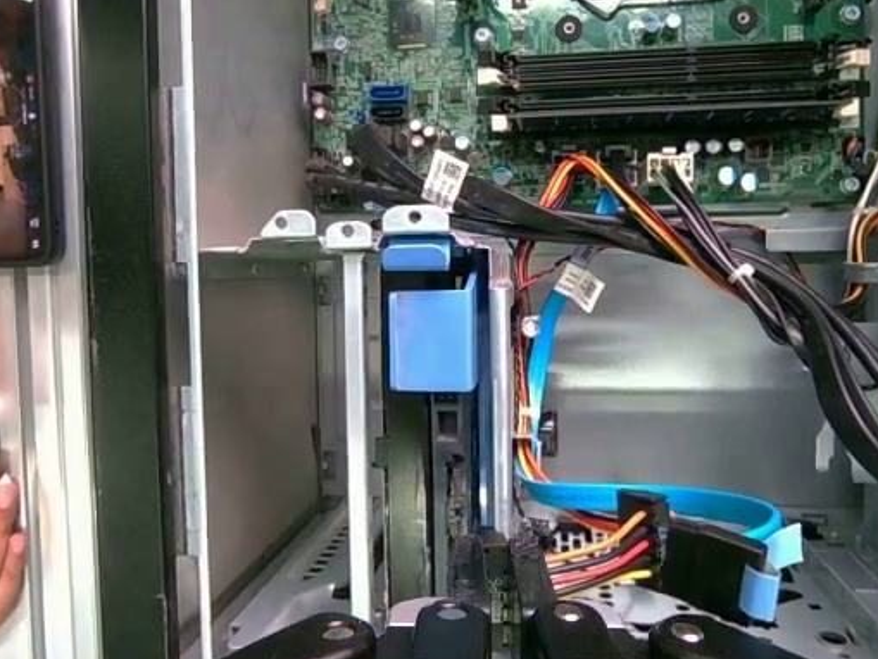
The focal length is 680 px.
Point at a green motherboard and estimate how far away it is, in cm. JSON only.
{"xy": [388, 30], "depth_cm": 31.5}
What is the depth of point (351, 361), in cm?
18.3
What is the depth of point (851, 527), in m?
0.305
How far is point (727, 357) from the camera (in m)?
0.318
